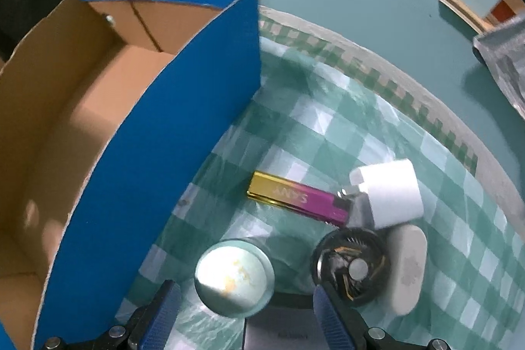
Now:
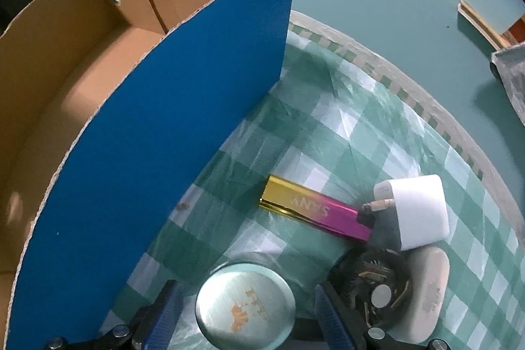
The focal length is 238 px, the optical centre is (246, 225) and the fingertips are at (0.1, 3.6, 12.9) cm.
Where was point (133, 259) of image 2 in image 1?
[144, 251]
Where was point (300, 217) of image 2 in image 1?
[283, 204]
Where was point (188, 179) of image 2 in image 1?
[186, 179]
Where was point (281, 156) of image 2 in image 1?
[264, 153]
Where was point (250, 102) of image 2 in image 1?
[236, 109]
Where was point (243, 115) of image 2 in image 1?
[230, 121]
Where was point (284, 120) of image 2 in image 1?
[266, 123]
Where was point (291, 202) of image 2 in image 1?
[274, 192]
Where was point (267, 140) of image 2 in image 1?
[251, 141]
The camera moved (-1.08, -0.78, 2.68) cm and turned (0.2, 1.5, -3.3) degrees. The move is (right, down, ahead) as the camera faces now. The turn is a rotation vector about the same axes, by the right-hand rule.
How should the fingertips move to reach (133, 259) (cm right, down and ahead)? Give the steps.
Match in image 1: (144, 251)
Lens distortion: too large to triangulate
Estimated depth ≈ 14.4 cm
Right of the camera ≈ -7.5 cm
Down from the camera ≈ 2.3 cm
From the fingertips = (right, down, depth) − fingertips = (-7.5, 2.3, 14.4) − (0.1, 3.6, 12.9) = (-7.6, -1.3, 1.5) cm
Between the fingers? no
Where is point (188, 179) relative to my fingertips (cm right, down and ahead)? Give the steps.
Match in image 1: (186, 179)
Lens distortion: small
Corrected for the turn = (186, 179) rotated by (-0.2, -1.5, 3.3) degrees = (182, 176)
Disparity in x = 182 − 188 = -6 px, too small to triangulate
Estimated depth ≈ 14.7 cm
Right of the camera = (x − centre x) × depth ÷ focal length = (188 − 246) × 14.7 ÷ 238 = -3.6 cm
Down from the camera = (y − centre y) × depth ÷ focal length = (179 − 225) × 14.7 ÷ 238 = -2.8 cm
From the fingertips = (right, down, depth) − fingertips = (-3.6, -2.8, 14.7) − (0.1, 3.6, 12.9) = (-3.7, -6.4, 1.8) cm
Between the fingers? no
